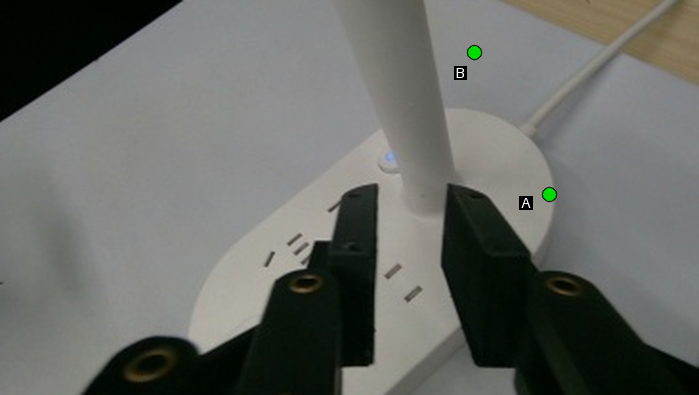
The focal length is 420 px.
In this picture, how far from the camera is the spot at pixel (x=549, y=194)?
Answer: About 16.7 cm.
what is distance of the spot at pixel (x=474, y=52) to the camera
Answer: About 25.9 cm.
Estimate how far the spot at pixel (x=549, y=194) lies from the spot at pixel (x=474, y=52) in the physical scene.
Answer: About 12.9 cm.
